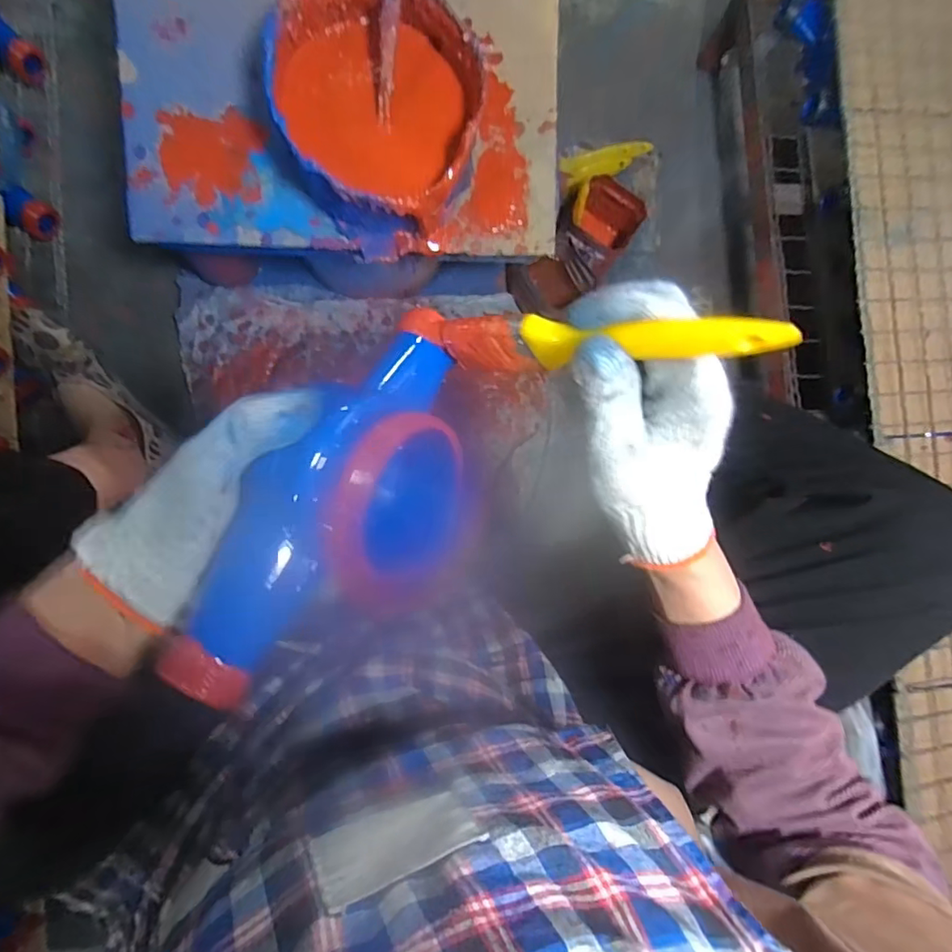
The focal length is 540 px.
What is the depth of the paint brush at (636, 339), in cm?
25.5
